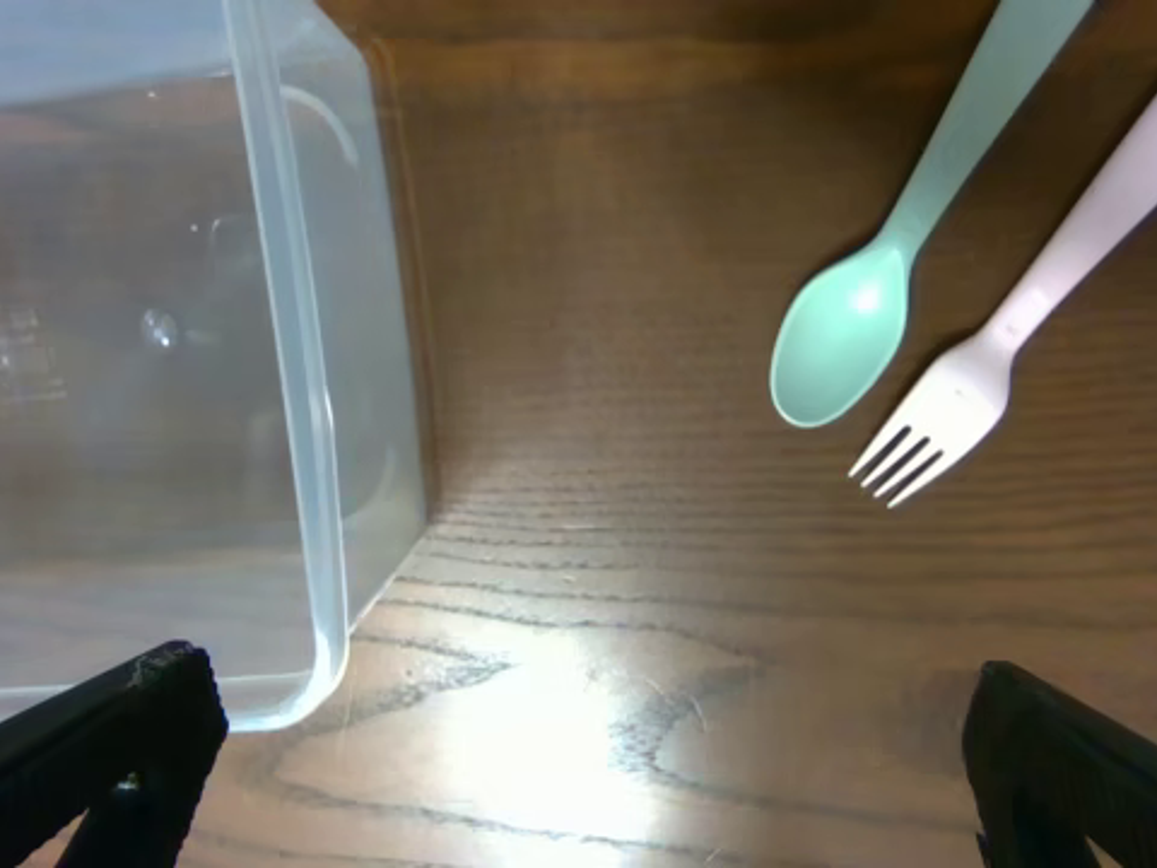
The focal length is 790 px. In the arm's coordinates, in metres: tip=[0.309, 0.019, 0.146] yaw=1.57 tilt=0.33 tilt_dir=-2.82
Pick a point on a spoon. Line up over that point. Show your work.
Spoon: at (842, 329)
Where the gripper would land: (637, 482)
Offset right in the image ≈ 0.060 m
Offset up in the image ≈ 0.049 m
Image right, in the arm's axes = (cos(yaw), sin(yaw)) = (cos(1.57), sin(1.57)) = (0.001, 1.000)
Image up, in the arm's axes = (-sin(yaw), cos(yaw)) = (-1.000, 0.001)
Move = offset right × image right + offset up × image up = 0.060 × (0.001, 1.000) + 0.049 × (-1.000, 0.001) = (-0.049, 0.060) m
Goal = tip + move = (0.309, 0.019) + (-0.049, 0.060) = (0.260, 0.079) m
Distance to move = √((-0.049)² + 0.060²) = 0.077 m
Lined up already (within 0.02 m)? 0.077 ≥ 0.02, so no
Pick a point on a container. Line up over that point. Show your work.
Container: at (119, 466)
Where the gripper would land: (637, 482)
Offset right in the image ≈ -0.181 m
Offset up in the image ≈ 0.001 m
Image right, in the arm's axes = (cos(yaw), sin(yaw)) = (cos(1.57), sin(1.57)) = (0.001, 1.000)
Image up, in the arm's axes = (-sin(yaw), cos(yaw)) = (-1.000, 0.001)
Move = offset right × image right + offset up × image up = -0.181 × (0.001, 1.000) + 0.001 × (-1.000, 0.001) = (-0.001, -0.181) m
Goal = tip + move = (0.309, 0.019) + (-0.001, -0.181) = (0.308, -0.162) m
Distance to move = √((-0.001)² + (-0.181)²) = 0.181 m
Lined up already (within 0.02 m)? 0.181 ≥ 0.02, so no
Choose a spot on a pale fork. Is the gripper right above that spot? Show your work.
Pale fork: at (950, 411)
Where the gripper would land: (637, 482)
Offset right in the image ≈ 0.092 m
Offset up in the image ≈ 0.025 m
Image right, in the arm's axes = (cos(yaw), sin(yaw)) = (cos(1.57), sin(1.57)) = (0.001, 1.000)
Image up, in the arm's axes = (-sin(yaw), cos(yaw)) = (-1.000, 0.001)
Move = offset right × image right + offset up × image up = 0.092 × (0.001, 1.000) + 0.025 × (-1.000, 0.001) = (-0.025, 0.092) m
Goal = tip + move = (0.309, 0.019) + (-0.025, 0.092) = (0.284, 0.111) m
Distance to move = √((-0.025)² + 0.092²) = 0.095 m
Lined up (within 0.02 m)? 0.095 ≥ 0.02, so no
